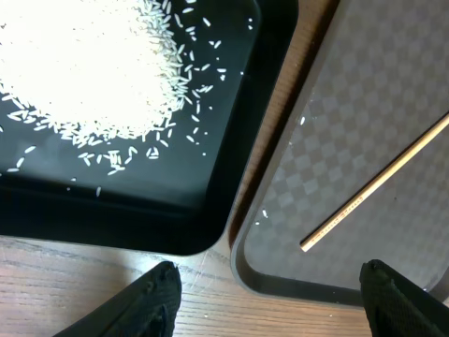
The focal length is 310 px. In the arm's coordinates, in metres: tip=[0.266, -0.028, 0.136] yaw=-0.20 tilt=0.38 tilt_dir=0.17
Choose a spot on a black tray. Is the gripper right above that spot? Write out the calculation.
Black tray: at (158, 212)
Where the gripper would land: (198, 154)
Error right in the image ≈ -0.033 m
Error up in the image ≈ -0.043 m
Image right, in the arm's axes = (cos(yaw), sin(yaw)) = (cos(-0.20), sin(-0.20)) = (0.980, -0.199)
Image up, in the arm's axes = (-sin(yaw), cos(yaw)) = (0.199, 0.980)
Move = error right · image right + error up · image up = -0.033 · (0.980, -0.199) + (-0.043) · (0.199, 0.980) = (-0.041, -0.036) m
Target = tip + move = (0.266, -0.028) + (-0.041, -0.036) = (0.225, -0.064) m
Length of the move = √((-0.041)² + (-0.036)²) = 0.055 m
Lined up (within 0.02 m)? 0.055 ≥ 0.02, so no
